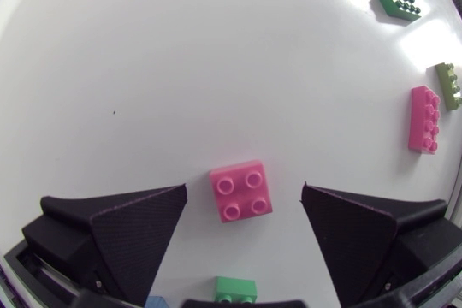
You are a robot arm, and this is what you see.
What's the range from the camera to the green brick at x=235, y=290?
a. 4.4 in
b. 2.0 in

a.

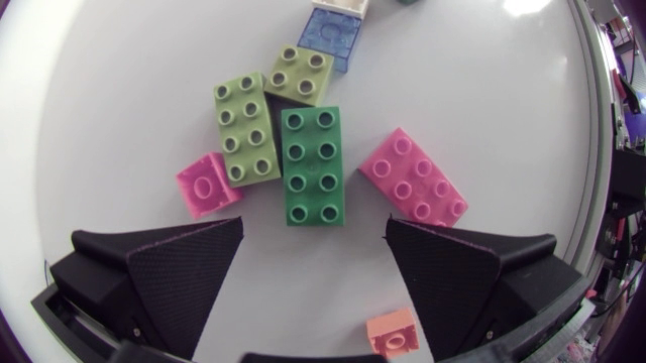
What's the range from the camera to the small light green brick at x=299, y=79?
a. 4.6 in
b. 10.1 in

a.

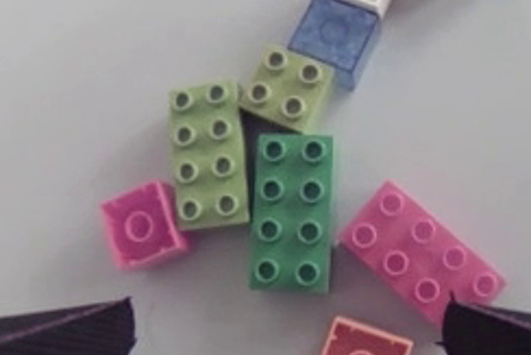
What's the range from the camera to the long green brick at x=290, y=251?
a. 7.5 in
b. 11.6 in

a.

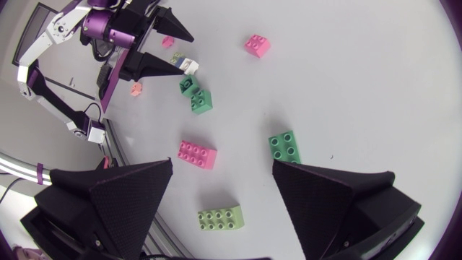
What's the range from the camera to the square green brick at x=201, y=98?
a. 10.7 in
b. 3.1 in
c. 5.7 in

a.

